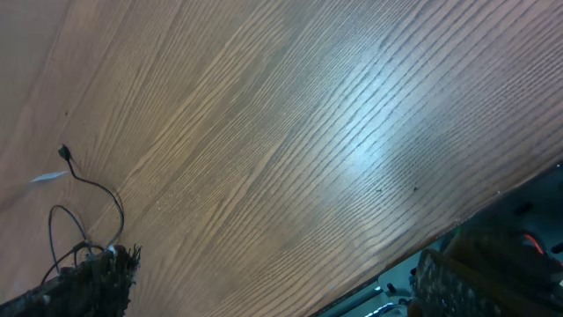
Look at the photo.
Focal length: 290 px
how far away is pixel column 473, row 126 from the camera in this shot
28.7 centimetres.
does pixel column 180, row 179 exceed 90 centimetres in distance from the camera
No.
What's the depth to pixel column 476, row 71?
28.3 centimetres.
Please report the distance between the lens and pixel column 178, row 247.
48.8 centimetres.
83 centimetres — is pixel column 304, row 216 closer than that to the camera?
Yes.
